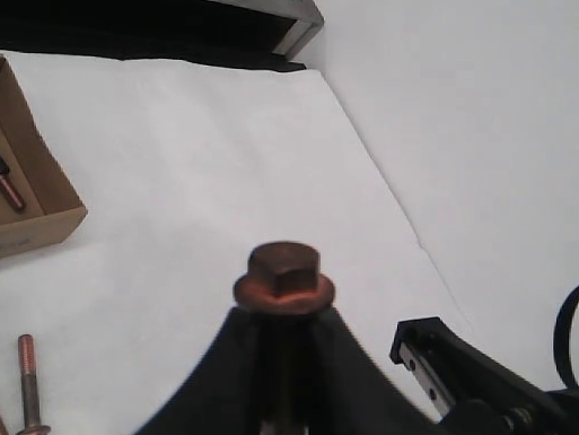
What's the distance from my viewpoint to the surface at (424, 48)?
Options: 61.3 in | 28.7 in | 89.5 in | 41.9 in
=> 28.7 in
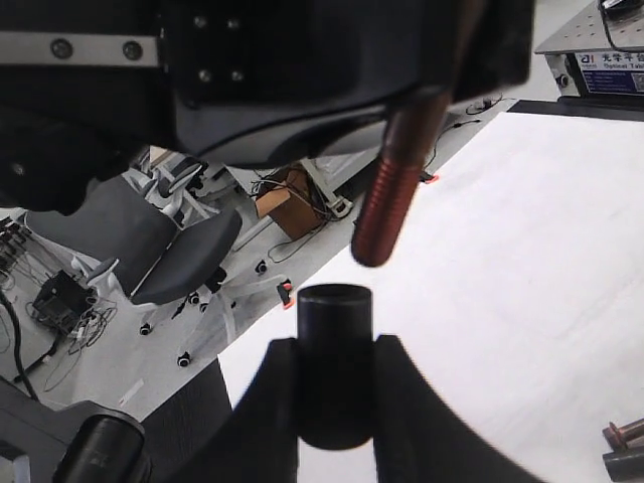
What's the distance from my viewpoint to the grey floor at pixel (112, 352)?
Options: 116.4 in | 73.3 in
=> 116.4 in
